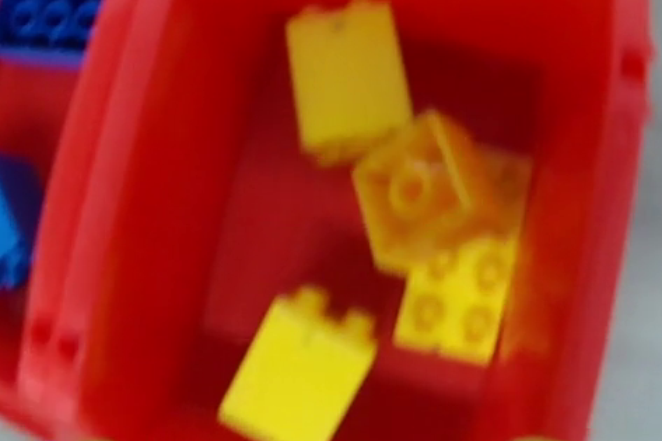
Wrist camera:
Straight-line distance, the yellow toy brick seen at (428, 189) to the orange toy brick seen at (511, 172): 1.4 inches.
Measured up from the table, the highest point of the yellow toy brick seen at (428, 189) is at 1.4 inches.
